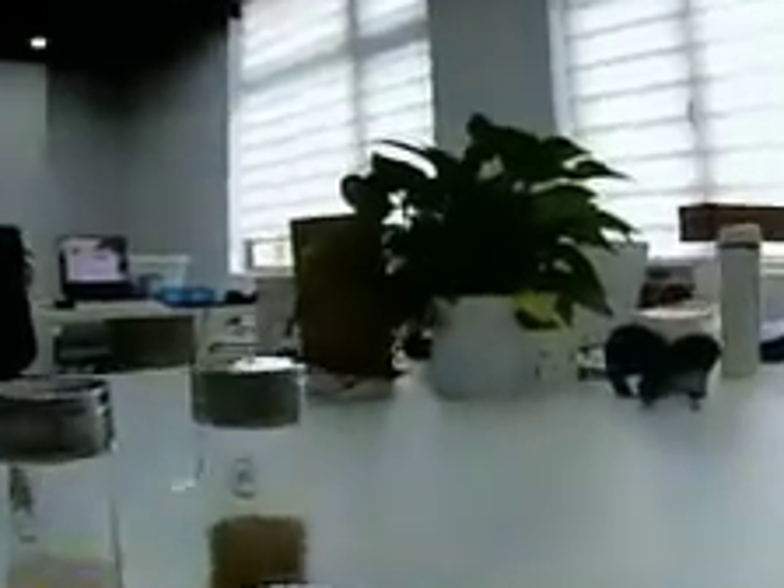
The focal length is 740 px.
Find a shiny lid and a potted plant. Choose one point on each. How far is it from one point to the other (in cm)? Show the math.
Shiny lid: at (250, 393), depth ≈ 31.1 cm
Potted plant: at (491, 229), depth ≈ 90.7 cm
Gap in the image plane ≈ 29.4 cm
Depth gap = 90.7 − 31.1 = 59.6 cm
Straight-line distance = √(gap in the image plane² + depth gap²) = √(29.4² + 59.6²) = 66.5 cm
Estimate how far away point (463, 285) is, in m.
0.93
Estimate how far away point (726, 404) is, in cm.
76.0
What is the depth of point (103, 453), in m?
0.27
